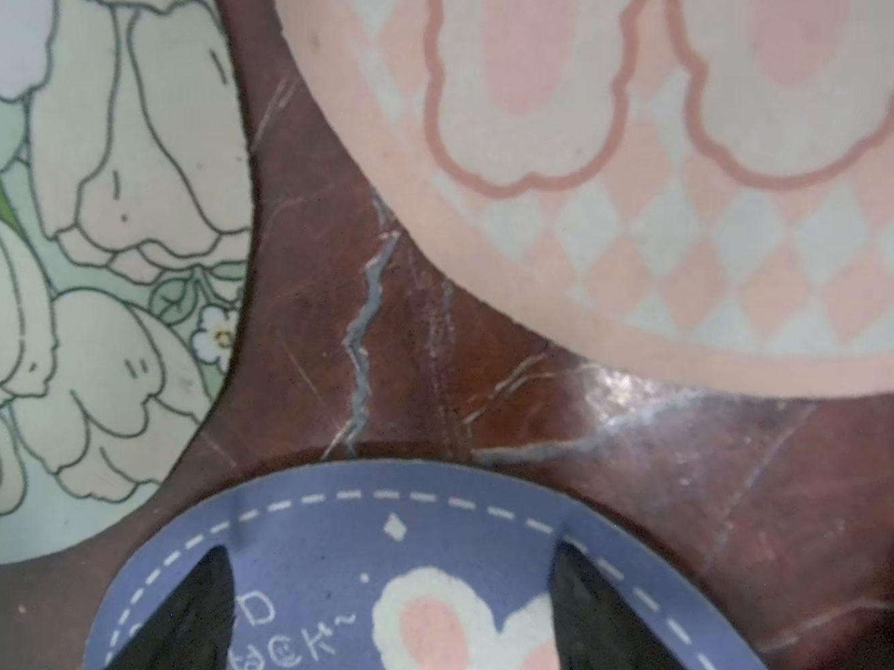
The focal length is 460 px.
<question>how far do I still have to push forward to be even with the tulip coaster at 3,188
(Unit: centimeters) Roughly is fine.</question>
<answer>3 cm</answer>
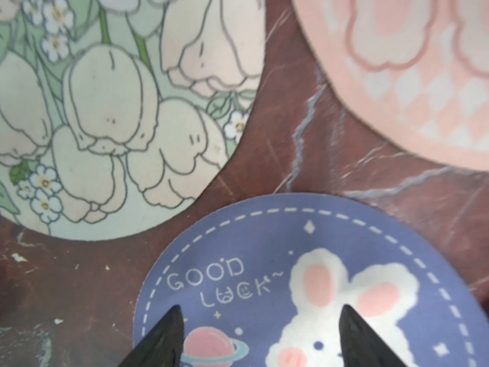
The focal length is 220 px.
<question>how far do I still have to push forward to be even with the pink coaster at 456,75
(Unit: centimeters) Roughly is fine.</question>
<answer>4 cm</answer>
